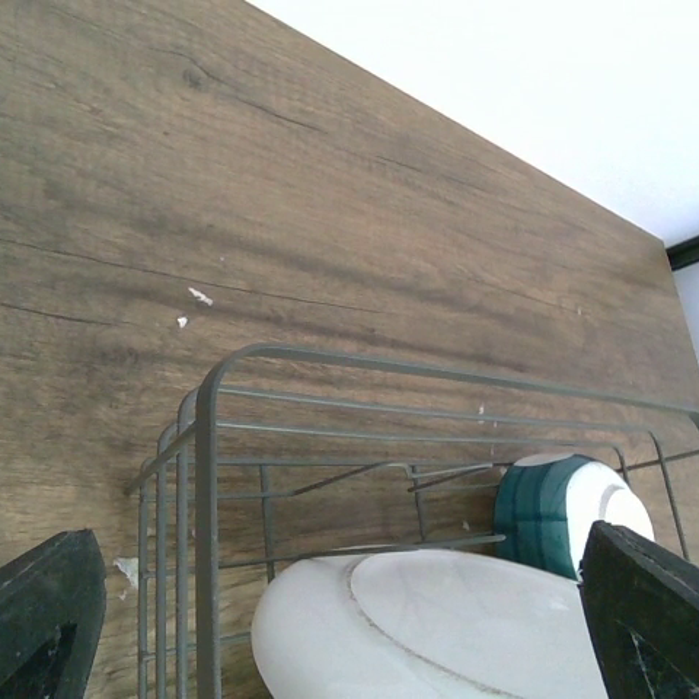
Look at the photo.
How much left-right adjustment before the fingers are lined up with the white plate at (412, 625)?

26 mm right

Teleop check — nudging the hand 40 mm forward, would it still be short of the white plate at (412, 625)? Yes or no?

yes

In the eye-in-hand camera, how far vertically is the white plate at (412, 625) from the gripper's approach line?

102 mm down

